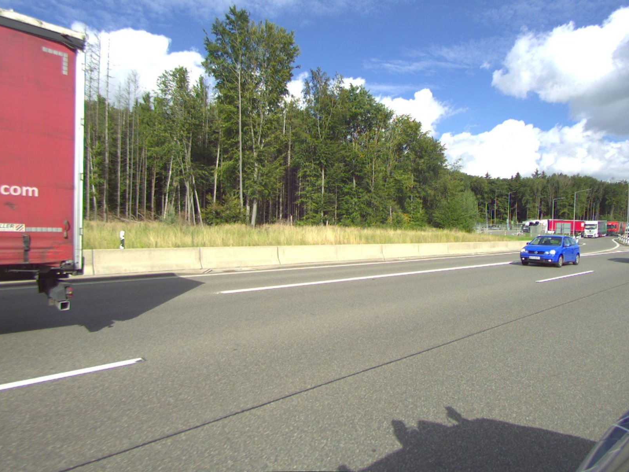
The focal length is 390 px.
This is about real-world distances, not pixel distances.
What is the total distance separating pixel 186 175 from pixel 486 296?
4855 centimetres

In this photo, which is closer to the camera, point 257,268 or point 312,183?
point 257,268

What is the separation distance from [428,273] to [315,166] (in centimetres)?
4474

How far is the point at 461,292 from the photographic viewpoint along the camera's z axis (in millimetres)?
9648

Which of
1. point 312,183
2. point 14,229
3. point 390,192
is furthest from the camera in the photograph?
point 390,192

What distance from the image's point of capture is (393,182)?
7098 centimetres

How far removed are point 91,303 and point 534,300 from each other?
929 cm

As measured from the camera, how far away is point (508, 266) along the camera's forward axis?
17048 millimetres

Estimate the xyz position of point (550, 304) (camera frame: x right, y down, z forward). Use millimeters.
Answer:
(4849, 1357, 8065)

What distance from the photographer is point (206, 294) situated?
9066 millimetres

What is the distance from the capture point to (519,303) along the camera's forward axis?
822 cm

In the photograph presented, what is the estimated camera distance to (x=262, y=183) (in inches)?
1958

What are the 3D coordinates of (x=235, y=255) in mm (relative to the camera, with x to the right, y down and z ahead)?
(-3082, 748, 15272)

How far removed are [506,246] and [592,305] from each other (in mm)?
26490

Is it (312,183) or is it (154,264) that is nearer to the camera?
(154,264)

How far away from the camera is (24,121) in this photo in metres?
4.65

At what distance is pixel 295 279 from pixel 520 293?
609cm

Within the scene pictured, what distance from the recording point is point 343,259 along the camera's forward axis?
18958 millimetres

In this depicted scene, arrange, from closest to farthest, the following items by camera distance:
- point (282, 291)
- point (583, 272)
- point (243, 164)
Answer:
point (282, 291) < point (583, 272) < point (243, 164)

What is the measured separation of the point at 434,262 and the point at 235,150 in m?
36.6

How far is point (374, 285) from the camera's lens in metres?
10.6

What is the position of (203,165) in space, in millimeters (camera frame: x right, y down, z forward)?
(-17010, -10459, 59764)
